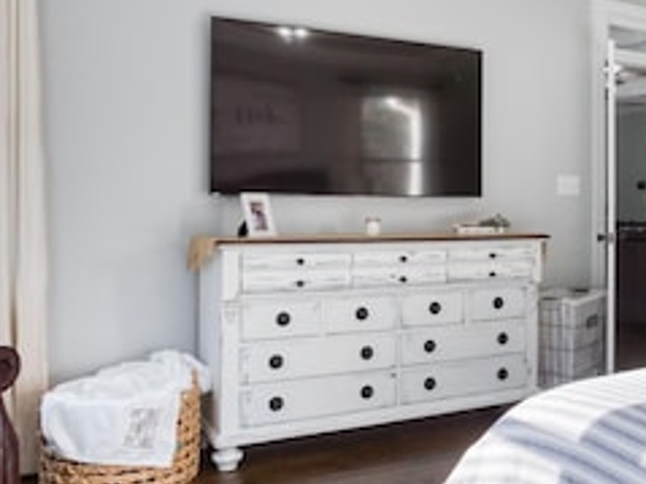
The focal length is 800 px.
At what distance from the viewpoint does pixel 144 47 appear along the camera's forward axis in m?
3.78

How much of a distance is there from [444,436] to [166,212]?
1.63 m

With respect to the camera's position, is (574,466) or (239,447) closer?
(574,466)

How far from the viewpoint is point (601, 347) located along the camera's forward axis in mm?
4475

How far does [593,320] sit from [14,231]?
283cm

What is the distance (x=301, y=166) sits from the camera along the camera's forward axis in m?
3.97

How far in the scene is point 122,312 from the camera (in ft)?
12.4

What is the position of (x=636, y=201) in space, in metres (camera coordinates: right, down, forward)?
(3.60, -0.46, 8.71)

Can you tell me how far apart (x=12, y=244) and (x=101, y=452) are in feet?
2.93

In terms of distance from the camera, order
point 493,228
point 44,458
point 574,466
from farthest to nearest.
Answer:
point 493,228
point 44,458
point 574,466

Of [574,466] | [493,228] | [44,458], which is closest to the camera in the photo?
[574,466]

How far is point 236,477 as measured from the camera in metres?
3.48

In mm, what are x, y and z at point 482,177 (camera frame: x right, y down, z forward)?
(888, -360, 4364)

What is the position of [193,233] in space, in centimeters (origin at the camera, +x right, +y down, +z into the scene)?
(-53, -4, 388)

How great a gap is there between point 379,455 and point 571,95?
2377mm

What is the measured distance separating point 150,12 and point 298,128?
799 mm

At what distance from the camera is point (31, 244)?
353 centimetres

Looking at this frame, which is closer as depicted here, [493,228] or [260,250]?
[260,250]

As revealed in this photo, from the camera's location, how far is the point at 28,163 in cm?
353

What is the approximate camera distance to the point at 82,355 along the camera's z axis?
3728mm

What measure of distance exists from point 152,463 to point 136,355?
0.64 m

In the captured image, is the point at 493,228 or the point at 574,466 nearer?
the point at 574,466

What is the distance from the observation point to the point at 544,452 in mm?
1425
